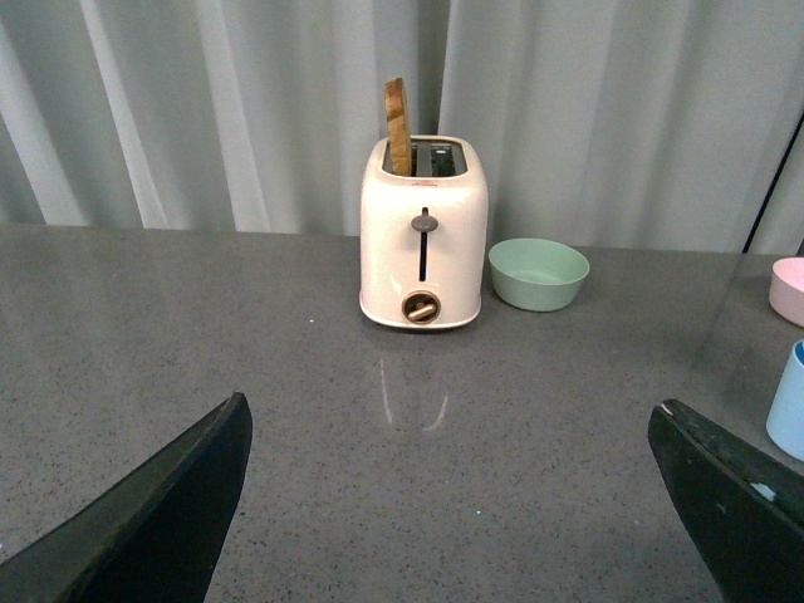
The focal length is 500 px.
Which is nearer to bumping into the top border of the picture: the blue cup or the cream toaster? -> the cream toaster
Putting the cream toaster into the spot the blue cup currently occupies means moving it which way in the image, right or left? -> right
Would cropping away the left half of the photo leave the blue cup in it? -> yes
